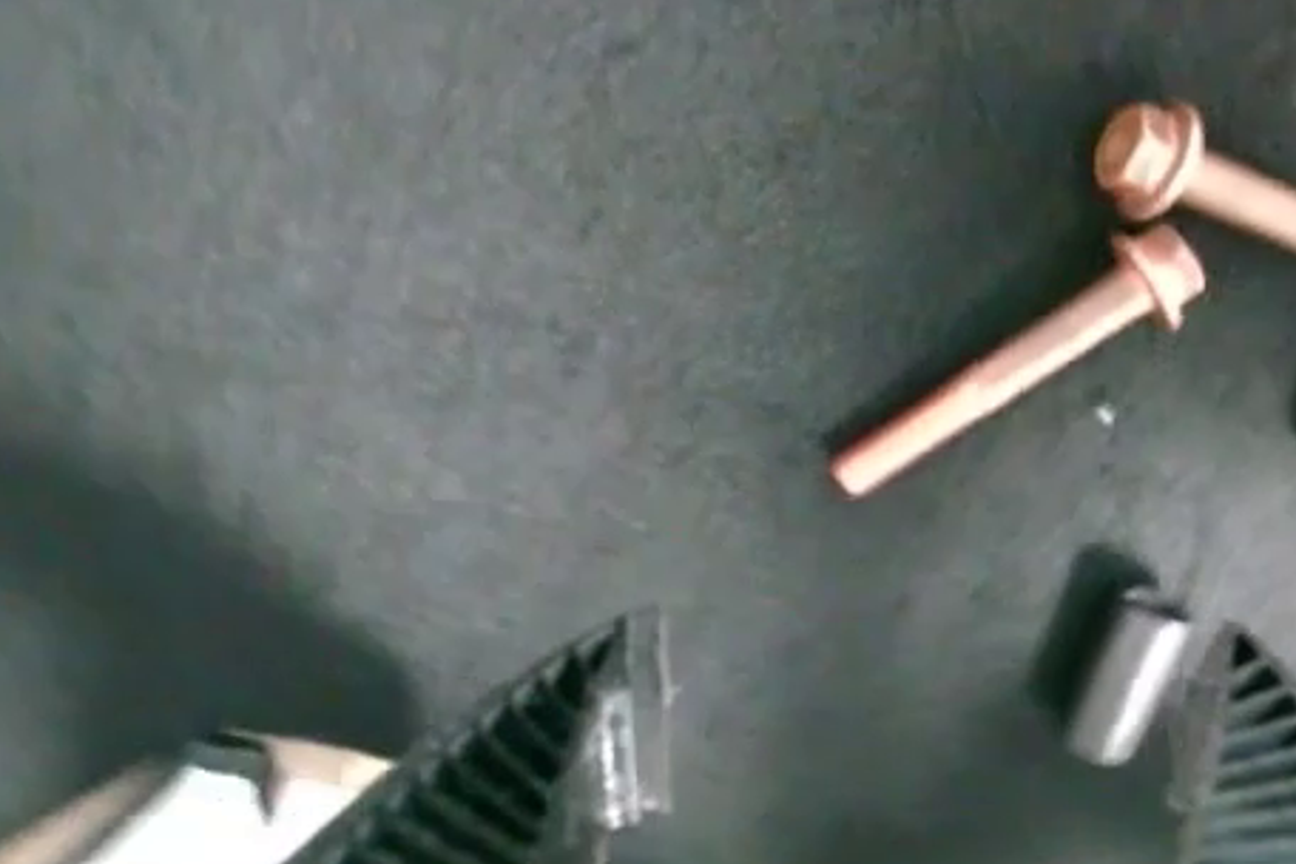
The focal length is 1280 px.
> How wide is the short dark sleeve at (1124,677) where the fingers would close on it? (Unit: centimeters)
Something like 1.7 cm.
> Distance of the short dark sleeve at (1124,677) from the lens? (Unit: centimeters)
About 25.2 cm from the camera.
